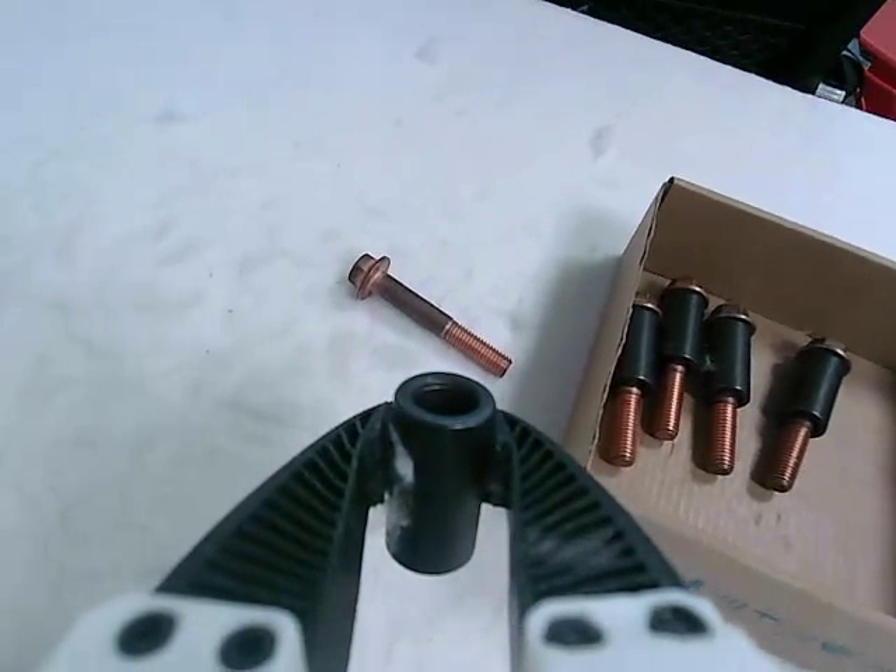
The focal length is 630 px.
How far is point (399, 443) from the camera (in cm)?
11.7
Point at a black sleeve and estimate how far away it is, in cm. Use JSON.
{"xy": [437, 511], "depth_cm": 12.1}
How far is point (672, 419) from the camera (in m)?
0.249
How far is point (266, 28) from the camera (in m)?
0.368
